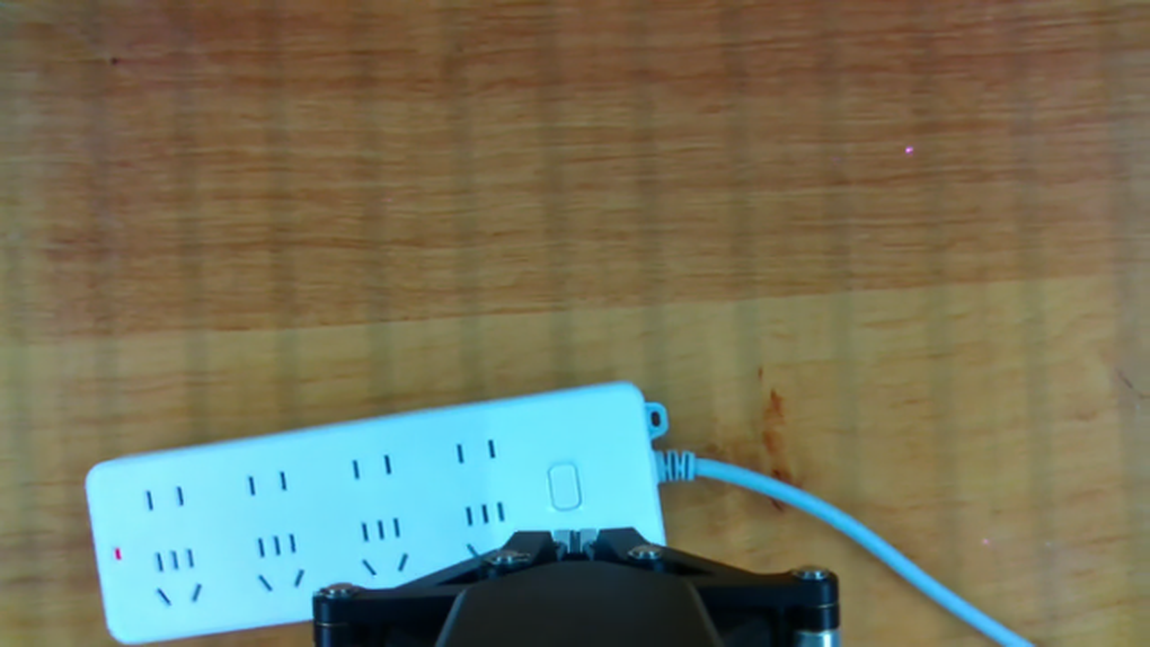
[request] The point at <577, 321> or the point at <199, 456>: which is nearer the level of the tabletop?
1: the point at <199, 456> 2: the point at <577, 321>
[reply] 2
